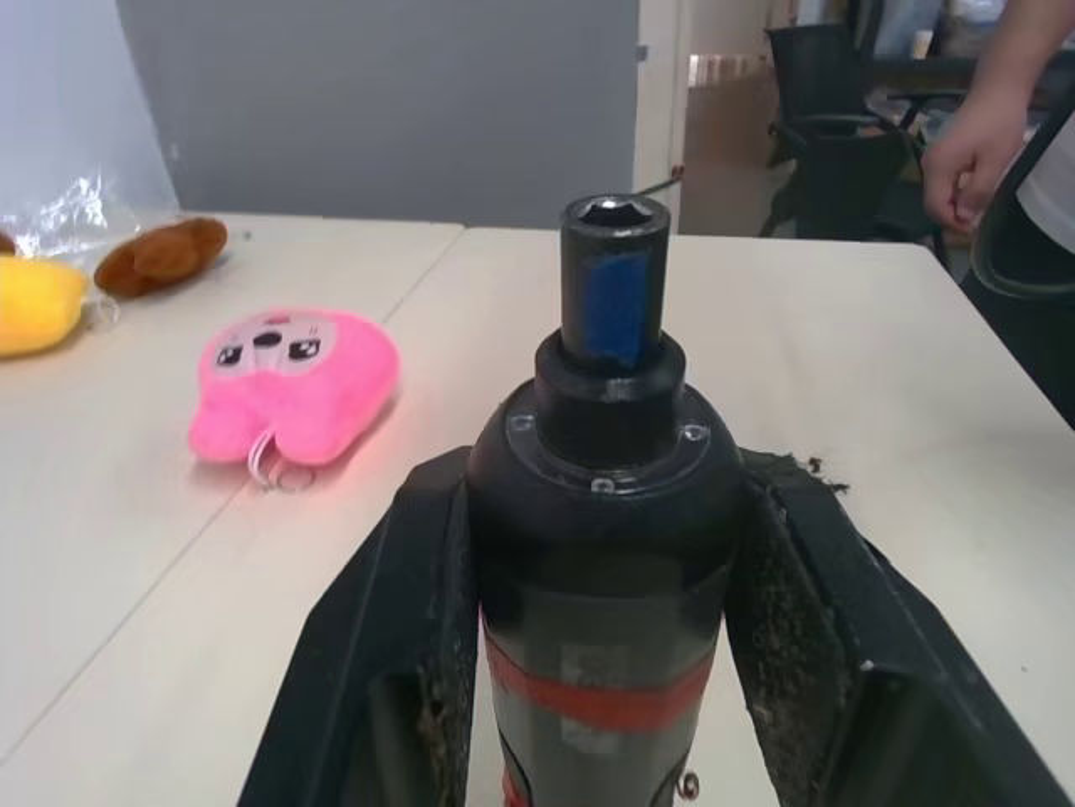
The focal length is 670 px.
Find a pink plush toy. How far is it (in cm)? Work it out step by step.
Pixel: (296, 379)
Edge pixels: (201, 384), (392, 391)
Size in the image = √((392 - 201)² + (391 - 384)²) = 191 px
Actual size ≈ 8.5 cm
Depth = focal length × actual size / size in the image = 670 × 8.5 / 191 = 29.8 cm
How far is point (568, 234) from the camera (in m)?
0.067
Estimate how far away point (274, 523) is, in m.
0.283
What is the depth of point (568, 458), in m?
0.073
